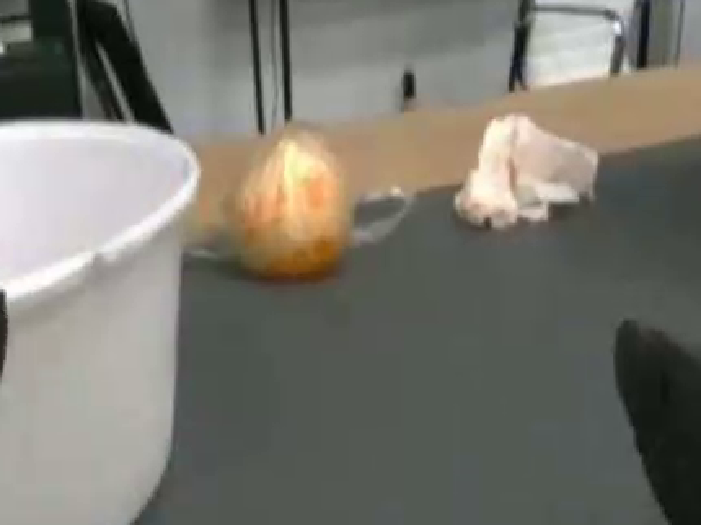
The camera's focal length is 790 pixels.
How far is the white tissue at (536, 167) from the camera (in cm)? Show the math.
Physical span: about 6.9 cm
Edge pixels: (512, 224), (551, 134)
Span in the image = sqrt((551 - 512)^2 + (224 - 134)^2) = 98 px
Distance from the camera = focal length * physical span / span in the image = 790 * 6.9 / 98 = 55.6 cm
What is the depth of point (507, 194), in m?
0.535
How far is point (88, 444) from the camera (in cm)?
25.7
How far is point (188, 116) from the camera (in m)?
3.063
